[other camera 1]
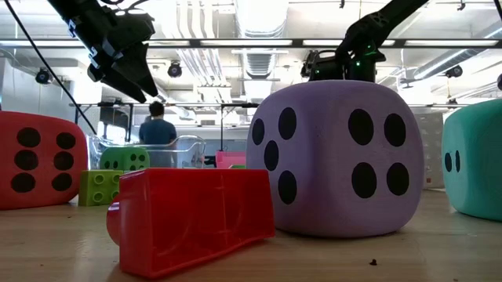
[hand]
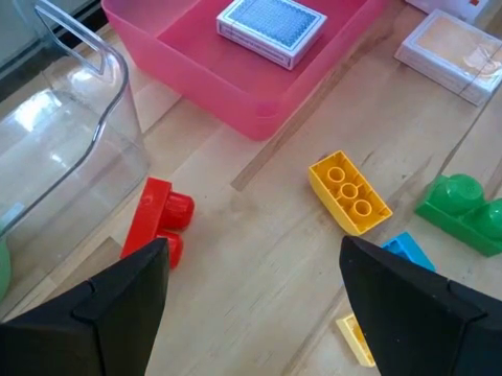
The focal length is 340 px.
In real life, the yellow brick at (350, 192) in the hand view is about 6.4 cm long.
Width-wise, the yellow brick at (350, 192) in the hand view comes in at 3.7 cm.
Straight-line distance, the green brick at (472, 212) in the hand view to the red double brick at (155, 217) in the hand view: 23.1 cm.
